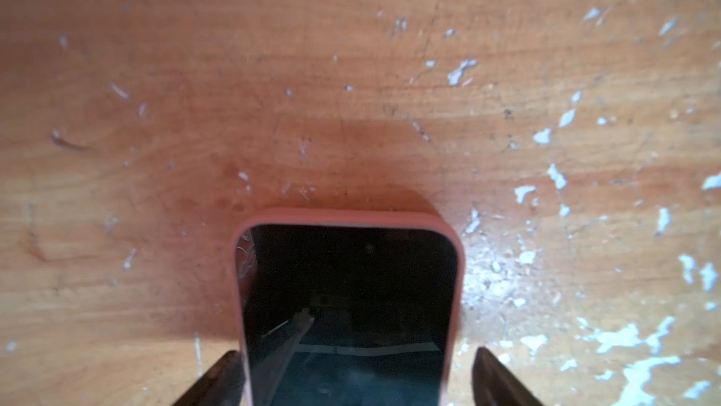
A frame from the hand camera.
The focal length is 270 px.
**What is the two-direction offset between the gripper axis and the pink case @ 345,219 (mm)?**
1 mm to the left, 46 mm up.

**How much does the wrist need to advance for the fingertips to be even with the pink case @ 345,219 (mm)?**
About 15 mm.

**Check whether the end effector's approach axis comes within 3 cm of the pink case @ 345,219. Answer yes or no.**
No.

